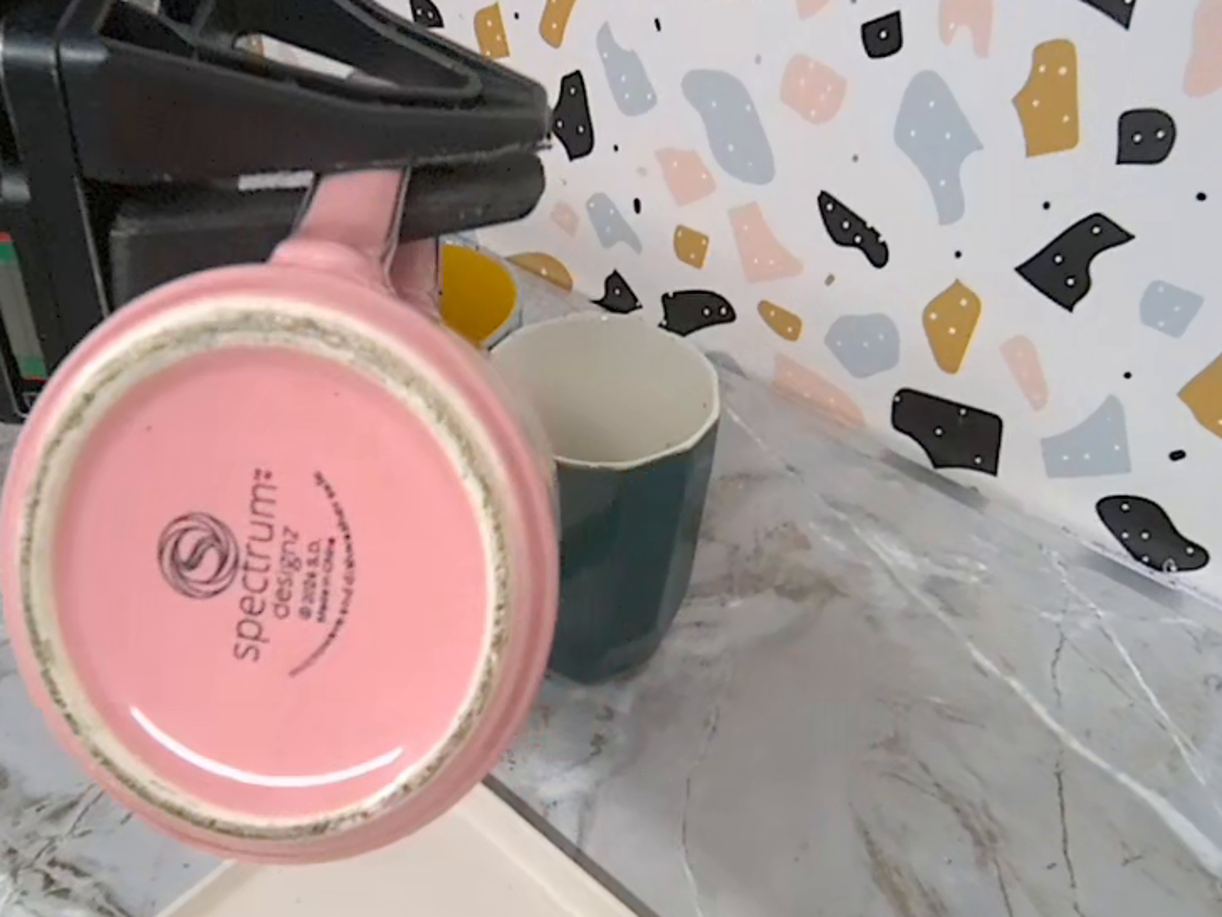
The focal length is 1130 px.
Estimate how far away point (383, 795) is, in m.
0.17
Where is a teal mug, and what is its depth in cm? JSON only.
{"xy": [613, 387], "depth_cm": 42.0}
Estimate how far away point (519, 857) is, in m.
0.39
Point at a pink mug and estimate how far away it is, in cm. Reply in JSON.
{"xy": [277, 491], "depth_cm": 16.6}
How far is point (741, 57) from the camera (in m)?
0.53
